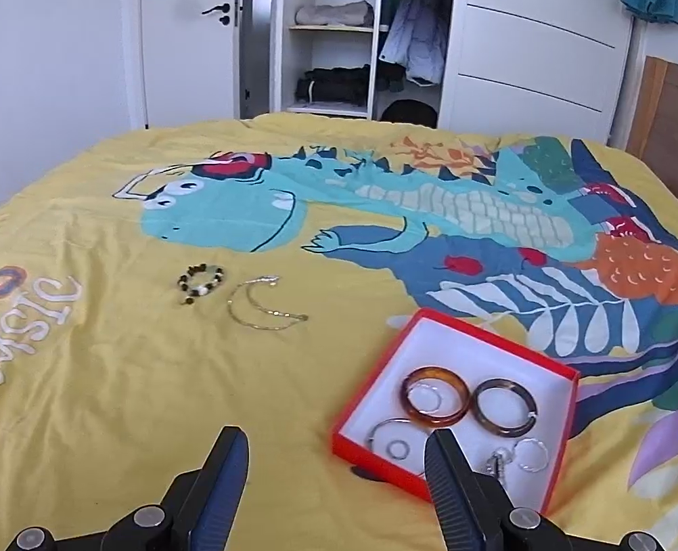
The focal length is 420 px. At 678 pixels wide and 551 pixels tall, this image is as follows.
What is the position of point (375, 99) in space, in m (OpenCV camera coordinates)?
(0.153, -0.758, 1.680)

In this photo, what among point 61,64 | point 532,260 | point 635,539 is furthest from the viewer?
point 61,64

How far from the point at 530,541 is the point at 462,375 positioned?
0.402 metres

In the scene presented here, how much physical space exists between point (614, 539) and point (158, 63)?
2653mm

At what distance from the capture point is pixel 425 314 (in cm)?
48.4

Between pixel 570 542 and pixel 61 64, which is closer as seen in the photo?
pixel 570 542

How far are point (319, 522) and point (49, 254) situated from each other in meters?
0.640

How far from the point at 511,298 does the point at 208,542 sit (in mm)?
556

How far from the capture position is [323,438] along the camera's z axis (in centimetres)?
37.0

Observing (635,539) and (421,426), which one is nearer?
(635,539)

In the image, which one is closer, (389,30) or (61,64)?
(389,30)

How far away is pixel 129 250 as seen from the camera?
2.067 feet

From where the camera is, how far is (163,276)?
57.4cm

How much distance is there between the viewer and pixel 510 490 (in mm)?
323

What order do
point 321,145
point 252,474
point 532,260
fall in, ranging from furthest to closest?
1. point 321,145
2. point 532,260
3. point 252,474

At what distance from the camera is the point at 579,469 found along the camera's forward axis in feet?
1.076

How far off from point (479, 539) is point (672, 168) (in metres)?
1.421

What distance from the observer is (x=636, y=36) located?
3.834 ft

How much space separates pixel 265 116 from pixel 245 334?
1.002 meters

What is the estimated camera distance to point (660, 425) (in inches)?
13.93

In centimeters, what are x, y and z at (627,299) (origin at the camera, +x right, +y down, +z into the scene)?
(45.3, 2.3, 54.3)

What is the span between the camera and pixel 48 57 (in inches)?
60.01

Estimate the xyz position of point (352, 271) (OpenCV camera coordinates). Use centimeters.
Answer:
(2.0, -0.5, 59.7)
